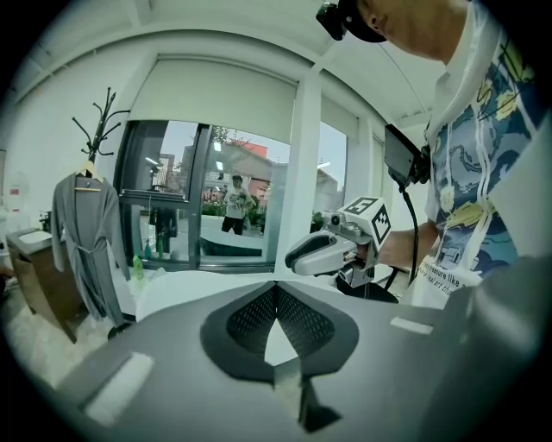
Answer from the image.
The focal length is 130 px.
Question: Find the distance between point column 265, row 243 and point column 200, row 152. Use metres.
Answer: About 1.027 metres.

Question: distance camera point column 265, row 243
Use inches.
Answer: About 52.4 inches.

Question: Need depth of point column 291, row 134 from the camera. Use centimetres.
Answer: About 112.2 centimetres.

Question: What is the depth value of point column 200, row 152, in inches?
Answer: About 35.4 inches.

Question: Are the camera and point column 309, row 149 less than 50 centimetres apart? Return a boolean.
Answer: False

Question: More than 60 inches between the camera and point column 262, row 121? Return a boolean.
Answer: False

